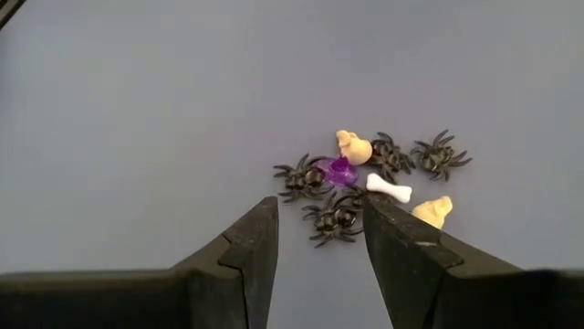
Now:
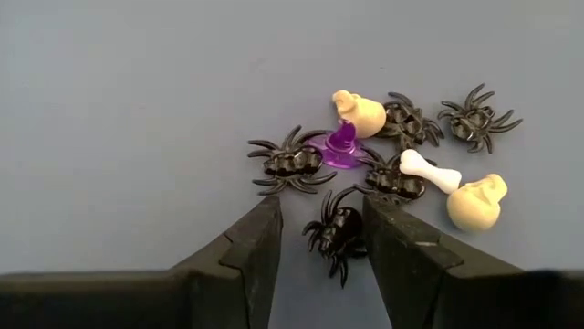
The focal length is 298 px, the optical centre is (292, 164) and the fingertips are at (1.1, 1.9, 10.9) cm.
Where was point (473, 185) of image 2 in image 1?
[429, 203]
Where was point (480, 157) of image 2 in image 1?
[439, 184]
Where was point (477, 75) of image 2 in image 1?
[445, 123]
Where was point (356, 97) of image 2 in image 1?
[352, 135]
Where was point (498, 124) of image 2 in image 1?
[456, 160]
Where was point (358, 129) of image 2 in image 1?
[350, 159]
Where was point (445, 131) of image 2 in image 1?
[416, 163]
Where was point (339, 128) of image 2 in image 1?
[338, 157]
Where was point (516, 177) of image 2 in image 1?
[462, 200]
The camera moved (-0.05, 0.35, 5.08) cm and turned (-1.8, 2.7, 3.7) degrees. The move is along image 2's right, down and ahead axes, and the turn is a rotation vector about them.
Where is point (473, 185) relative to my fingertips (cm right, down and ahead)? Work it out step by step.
In image 1: (429, 203)
Lens distortion: small
With the camera's turn undone = (429, 203) rotated by (1.8, -2.7, -3.7) degrees = (414, 185)
Parallax in x = 414 - 473 = -59 px
Pixels from centre = 414 - 292 = 122 px
Depth = (focal length * move right - pixels from centre * move ahead) / parallax = (298 * (-0.05) - 122 * 5.08) / (-59) = (-14.9 - 619.76) / (-59) = -634.66 / (-59) = 10.8 cm
Right of the camera = (x - centre x) * depth / focal length = (473 - 292) * 10.8 / 298 = 6.6 cm
Down from the camera = (y - centre y) * depth / focal length = (185 - 164) * 10.8 / 298 = 0.8 cm
Offset = (right, down, depth) - fingertips = (6.6, 0.8, 10.8) - (1.1, 1.9, 10.9) = (5.5, -1.1, -0.1) cm
Between the fingers? no
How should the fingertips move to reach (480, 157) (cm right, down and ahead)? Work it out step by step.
In image 1: (439, 184)
Lens distortion: small
With the camera's turn undone = (439, 184) rotated by (1.8, -2.7, -3.7) degrees = (422, 165)
Parallax in x = 422 - 480 = -58 px
Pixels from centre = 422 - 292 = 130 px
Depth = (focal length * move right - pixels from centre * move ahead) / parallax = (298 * (-0.05) - 130 * 5.08) / (-58) = (-14.9 - 660.4) / (-58) = -675.3 / (-58) = 11.6 cm
Right of the camera = (x - centre x) * depth / focal length = (480 - 292) * 11.6 / 298 = 7.3 cm
Down from the camera = (y - centre y) * depth / focal length = (157 - 164) * 11.6 / 298 = -0.3 cm
Offset = (right, down, depth) - fingertips = (7.3, -0.3, 11.6) - (1.1, 1.9, 10.9) = (6.2, -2.2, 0.7) cm
Between the fingers? no
